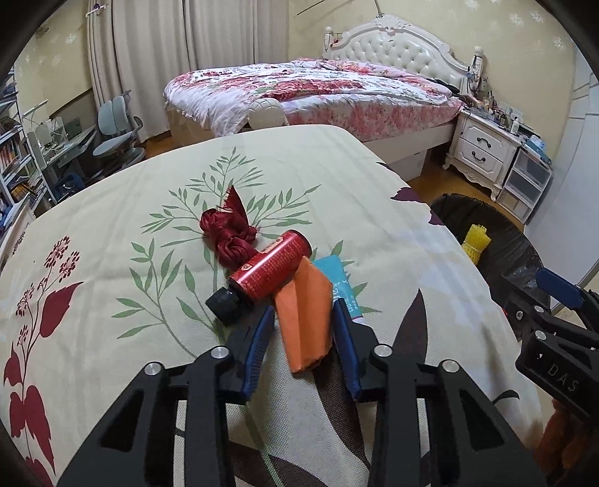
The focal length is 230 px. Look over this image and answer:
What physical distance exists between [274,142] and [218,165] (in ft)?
0.292

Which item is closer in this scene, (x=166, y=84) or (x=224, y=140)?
(x=224, y=140)

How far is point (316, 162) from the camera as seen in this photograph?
253 mm

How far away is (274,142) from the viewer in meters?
0.292

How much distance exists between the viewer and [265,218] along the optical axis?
186 mm

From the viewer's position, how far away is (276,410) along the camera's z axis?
0.312 ft

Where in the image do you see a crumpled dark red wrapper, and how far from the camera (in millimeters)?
[228,232], 151 millimeters

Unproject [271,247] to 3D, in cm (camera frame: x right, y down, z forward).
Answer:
(-1.8, -0.2, 13.6)

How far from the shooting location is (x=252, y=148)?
28.1 centimetres

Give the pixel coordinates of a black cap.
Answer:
(224, 304)

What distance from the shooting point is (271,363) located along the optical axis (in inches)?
4.42

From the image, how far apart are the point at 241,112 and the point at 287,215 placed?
0.497 metres

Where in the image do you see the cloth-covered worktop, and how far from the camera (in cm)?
(112, 232), 18.1 cm

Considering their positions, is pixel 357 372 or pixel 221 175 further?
pixel 221 175

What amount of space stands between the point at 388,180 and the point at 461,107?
172.6 cm

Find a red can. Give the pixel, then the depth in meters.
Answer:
[270, 264], 0.128 meters

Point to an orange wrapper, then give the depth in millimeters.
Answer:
[305,321], 110 millimeters

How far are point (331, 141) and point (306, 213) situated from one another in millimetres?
168

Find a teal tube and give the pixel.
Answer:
(343,286)

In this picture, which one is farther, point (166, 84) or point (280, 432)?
point (166, 84)

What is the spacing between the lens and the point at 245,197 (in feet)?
0.677

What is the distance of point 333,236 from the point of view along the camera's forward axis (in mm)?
173

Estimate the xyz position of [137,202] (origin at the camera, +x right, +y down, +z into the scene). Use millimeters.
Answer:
(-190, -57, 212)
